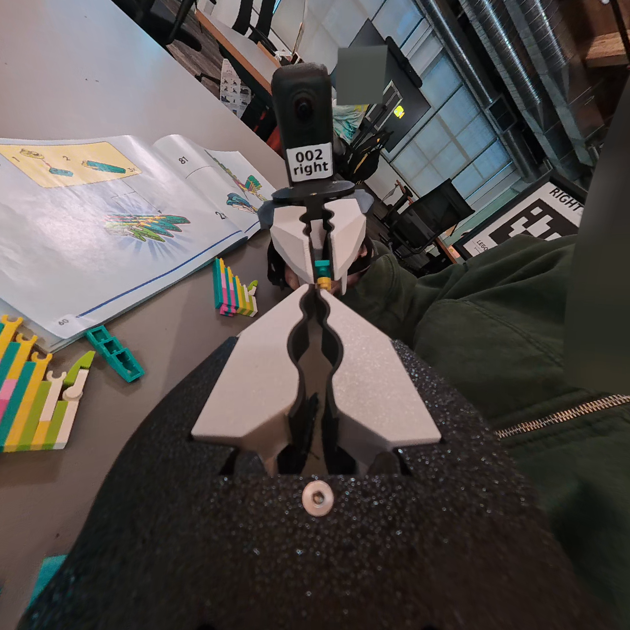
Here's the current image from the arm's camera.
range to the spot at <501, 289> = 0.27 m
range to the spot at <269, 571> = 0.04 m
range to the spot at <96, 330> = 0.14 m
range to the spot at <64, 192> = 0.17 m
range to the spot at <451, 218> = 2.63 m
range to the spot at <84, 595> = 0.04 m
